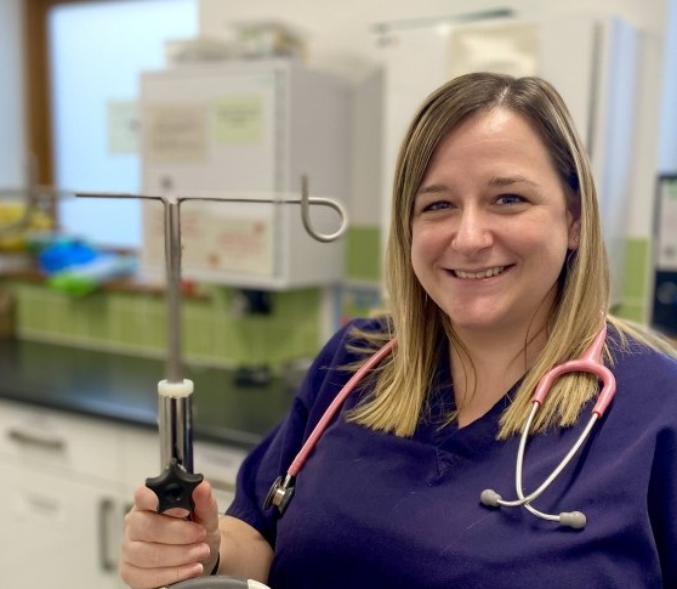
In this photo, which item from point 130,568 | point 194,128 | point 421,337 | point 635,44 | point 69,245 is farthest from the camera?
point 69,245

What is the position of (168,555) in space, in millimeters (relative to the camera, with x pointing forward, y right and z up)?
(845, -179, -274)

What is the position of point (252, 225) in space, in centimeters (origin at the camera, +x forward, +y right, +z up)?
(212, -23, 18)

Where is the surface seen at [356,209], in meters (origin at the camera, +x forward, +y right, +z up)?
(2.30, 0.05, 0.25)

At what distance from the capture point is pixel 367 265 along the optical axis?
7.48ft

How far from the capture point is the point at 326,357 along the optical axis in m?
1.15

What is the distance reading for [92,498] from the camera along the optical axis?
6.94ft

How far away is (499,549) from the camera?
85cm

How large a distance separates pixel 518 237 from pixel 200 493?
452 millimetres

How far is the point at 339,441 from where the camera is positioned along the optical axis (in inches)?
40.8

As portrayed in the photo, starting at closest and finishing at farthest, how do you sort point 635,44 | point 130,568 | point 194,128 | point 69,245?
point 130,568 < point 635,44 < point 194,128 < point 69,245

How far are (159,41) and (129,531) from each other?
8.35 ft

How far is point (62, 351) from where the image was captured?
2.79m

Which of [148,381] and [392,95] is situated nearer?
[392,95]

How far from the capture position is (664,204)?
183cm

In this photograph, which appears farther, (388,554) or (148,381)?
(148,381)

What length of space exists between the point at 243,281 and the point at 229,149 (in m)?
0.35

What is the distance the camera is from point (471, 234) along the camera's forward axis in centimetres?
92

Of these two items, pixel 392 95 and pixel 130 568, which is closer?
pixel 130 568

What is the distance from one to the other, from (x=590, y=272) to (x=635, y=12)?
3.84 feet

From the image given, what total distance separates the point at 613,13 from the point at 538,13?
0.19 metres

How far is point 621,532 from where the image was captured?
821 mm

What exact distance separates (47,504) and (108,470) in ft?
0.85
